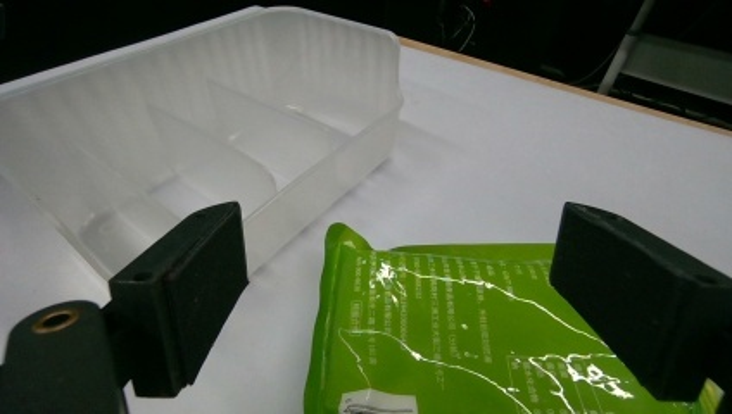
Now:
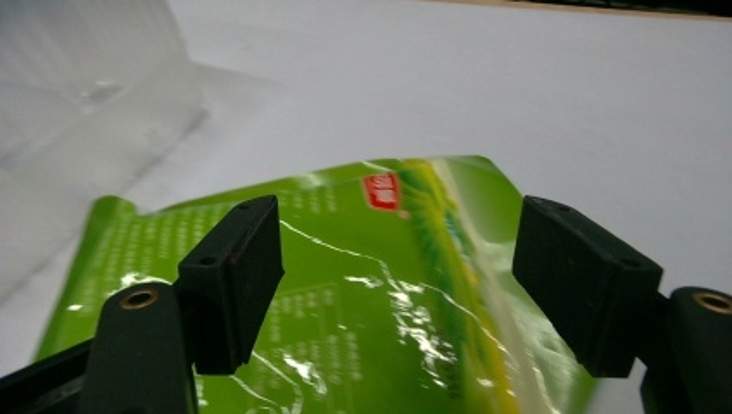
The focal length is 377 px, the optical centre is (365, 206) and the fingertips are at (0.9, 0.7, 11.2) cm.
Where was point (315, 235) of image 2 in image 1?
[550, 309]
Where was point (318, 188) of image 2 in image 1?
[543, 263]
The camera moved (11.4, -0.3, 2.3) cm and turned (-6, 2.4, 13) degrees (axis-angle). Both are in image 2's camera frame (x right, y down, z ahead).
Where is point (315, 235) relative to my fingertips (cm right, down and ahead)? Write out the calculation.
Match in image 1: (550, 309)
Lens distortion: small
Corrected for the turn = (550, 309) rotated by (6, -2.4, -13) degrees = (541, 226)
Shift in x = 541 - 315 = 226 px
Pixels from centre = 541 - 365 = 176 px
Depth = (focal length * move right - pixels from centre * move ahead) / shift = (377 * 11.4 - 176 * 2.3) / 226 = (4297.8 - 404.8) / 226 = 3893 / 226 = 17.2 cm
Right of the camera = (x - centre x) * depth / focal length = (315 - 365) * 17.2 / 377 = -2.3 cm
Down from the camera = (y - centre y) * depth / focal length = (235 - 206) * 17.2 / 377 = 1.3 cm
Offset = (right, down, depth) - fingertips = (-2.3, 1.3, 17.2) - (0.9, 0.7, 11.2) = (-3.2, 0.6, 6.0) cm
Would closing now pinch that exact spot? no
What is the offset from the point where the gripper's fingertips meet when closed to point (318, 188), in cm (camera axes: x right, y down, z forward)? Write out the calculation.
Match in image 1: (543, 263)
Lens distortion: small
Corrected for the turn = (543, 263) rotated by (6, -2.4, -13) degrees = (527, 184)
Shift in x = 527 - 318 = 209 px
Pixels from centre = 527 - 365 = 162 px
Depth = (focal length * move right - pixels from centre * move ahead) / shift = (377 * 11.4 - 162 * 2.3) / 209 = (4297.8 - 372.6) / 209 = 3925.2 / 209 = 18.8 cm
Right of the camera = (x - centre x) * depth / focal length = (318 - 365) * 18.8 / 377 = -2.3 cm
Down from the camera = (y - centre y) * depth / focal length = (188 - 206) * 18.8 / 377 = -0.9 cm
Offset = (right, down, depth) - fingertips = (-2.3, -0.9, 18.8) - (0.9, 0.7, 11.2) = (-3.2, -1.6, 7.6) cm
Would closing now pinch that exact spot? no
